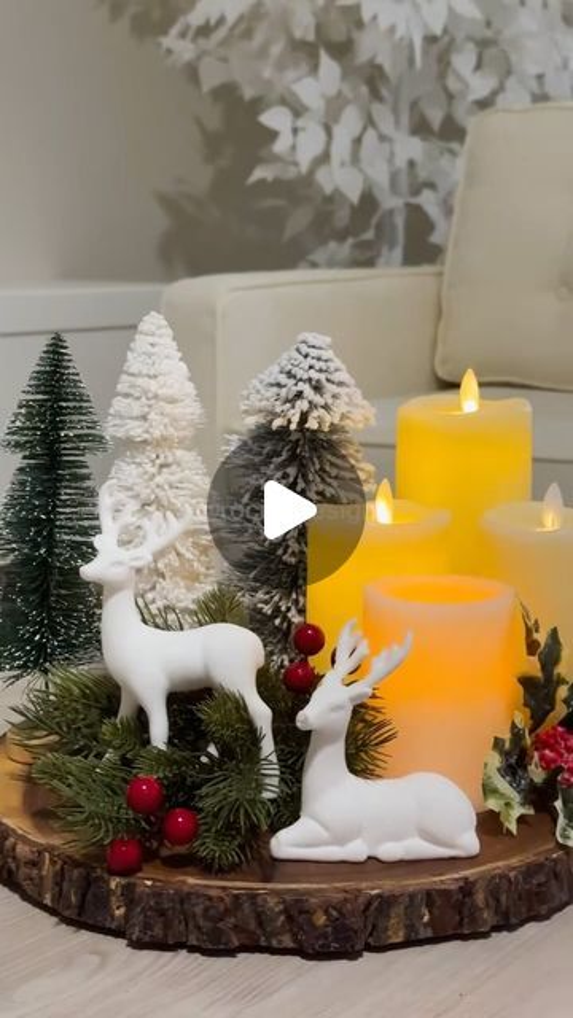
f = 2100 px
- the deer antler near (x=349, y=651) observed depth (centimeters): 98
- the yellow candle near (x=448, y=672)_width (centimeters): 6
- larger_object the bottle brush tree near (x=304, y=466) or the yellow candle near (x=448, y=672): bottle brush tree
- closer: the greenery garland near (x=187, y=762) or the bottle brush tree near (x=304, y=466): greenery garland
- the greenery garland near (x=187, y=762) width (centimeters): 18
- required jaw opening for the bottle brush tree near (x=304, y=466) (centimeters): 8
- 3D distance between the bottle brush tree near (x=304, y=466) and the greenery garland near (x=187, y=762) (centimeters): 22
